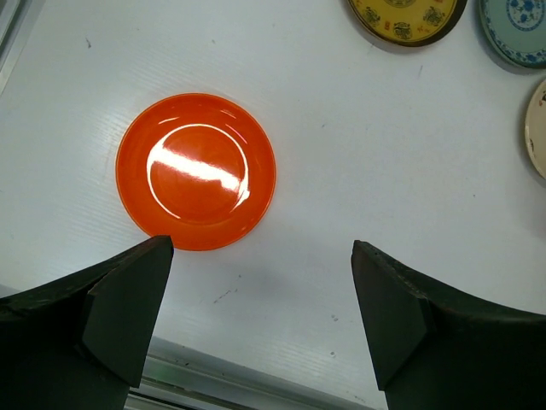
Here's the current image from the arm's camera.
Query: Checking alignment with the yellow-brown patterned plate at (410, 23): does the arm go left or right?
Result: Right
Query: Should the TCP slide left or right to align with the beige plate at (535, 119)?
Result: Right
Query: How far is it, along the gripper's heading, from the fingertips to the beige plate at (535, 119) (centimetres)?
Result: About 26.3 cm
Query: How far forward along the gripper's pointing direction does the yellow-brown patterned plate at (410, 23) sit relative to the gripper's fingertips (centimetres)?
Result: About 31.3 cm
